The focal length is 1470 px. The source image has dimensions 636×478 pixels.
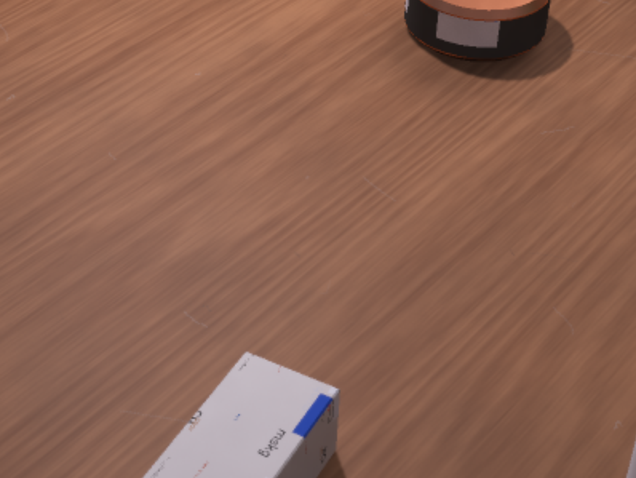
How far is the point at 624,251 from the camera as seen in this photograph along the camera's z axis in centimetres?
72.6

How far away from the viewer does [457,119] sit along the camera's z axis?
0.807 metres

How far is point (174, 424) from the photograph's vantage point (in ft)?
2.062

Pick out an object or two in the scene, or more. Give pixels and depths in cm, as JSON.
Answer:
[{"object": "can", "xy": [477, 2], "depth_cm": 83.5}]

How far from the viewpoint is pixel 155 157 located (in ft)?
2.528

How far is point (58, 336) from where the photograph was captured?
66.6cm

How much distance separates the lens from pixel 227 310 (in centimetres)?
68.3

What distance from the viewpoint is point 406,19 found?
34.21 inches
